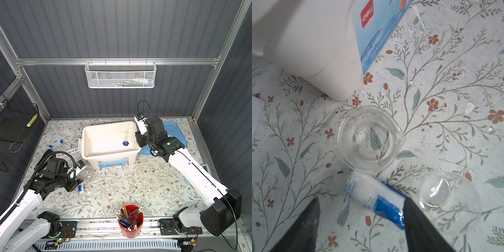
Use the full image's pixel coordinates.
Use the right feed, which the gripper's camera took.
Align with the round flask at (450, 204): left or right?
right

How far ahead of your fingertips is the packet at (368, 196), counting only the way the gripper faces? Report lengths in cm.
4.8 cm

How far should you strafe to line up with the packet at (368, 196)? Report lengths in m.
0.010 m right

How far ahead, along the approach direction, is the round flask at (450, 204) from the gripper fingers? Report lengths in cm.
5.1 cm

